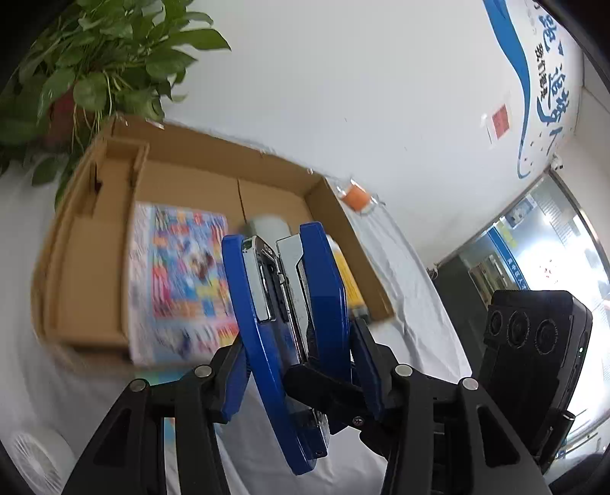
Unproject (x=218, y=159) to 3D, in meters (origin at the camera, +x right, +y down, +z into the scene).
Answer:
(-0.133, -0.145, 0.325)

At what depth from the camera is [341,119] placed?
532 mm

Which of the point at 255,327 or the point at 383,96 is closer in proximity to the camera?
the point at 255,327

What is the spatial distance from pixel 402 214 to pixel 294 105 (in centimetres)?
68.7

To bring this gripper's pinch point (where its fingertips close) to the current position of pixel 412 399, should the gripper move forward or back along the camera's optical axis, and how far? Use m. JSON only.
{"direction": "back", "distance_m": 0.069}

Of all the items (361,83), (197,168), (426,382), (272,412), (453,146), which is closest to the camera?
(426,382)

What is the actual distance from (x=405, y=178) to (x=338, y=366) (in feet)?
2.724

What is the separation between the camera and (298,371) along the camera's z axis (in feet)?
0.347

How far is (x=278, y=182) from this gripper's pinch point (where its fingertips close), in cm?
31.7

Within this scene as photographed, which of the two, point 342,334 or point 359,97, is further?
point 359,97

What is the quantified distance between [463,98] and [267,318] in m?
0.870

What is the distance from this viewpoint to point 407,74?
1.445 feet

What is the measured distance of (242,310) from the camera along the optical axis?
0.109 metres

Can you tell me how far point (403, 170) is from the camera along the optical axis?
74.2cm

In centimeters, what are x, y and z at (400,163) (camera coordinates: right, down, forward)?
(32.8, -30.8, 71.1)

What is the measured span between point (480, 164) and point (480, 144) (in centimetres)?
14.1

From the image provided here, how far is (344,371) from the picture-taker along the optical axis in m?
0.108

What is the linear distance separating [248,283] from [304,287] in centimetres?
2.9

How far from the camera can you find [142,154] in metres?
0.239

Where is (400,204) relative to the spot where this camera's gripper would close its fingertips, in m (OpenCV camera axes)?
(0.395, -0.239, 0.768)

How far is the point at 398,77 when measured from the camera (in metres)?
0.445

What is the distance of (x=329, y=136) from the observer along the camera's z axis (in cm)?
56.7

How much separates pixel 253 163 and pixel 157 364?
0.316 meters

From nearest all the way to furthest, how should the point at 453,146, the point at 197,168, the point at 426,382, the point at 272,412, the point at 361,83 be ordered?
1. the point at 426,382
2. the point at 272,412
3. the point at 197,168
4. the point at 361,83
5. the point at 453,146

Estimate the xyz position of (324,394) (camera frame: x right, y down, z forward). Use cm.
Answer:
(1.0, 6.9, 9.9)

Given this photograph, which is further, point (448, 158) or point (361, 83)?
point (448, 158)

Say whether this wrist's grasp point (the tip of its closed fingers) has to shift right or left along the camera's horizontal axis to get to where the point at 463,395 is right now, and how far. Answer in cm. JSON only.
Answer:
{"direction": "right", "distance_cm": 5.7}
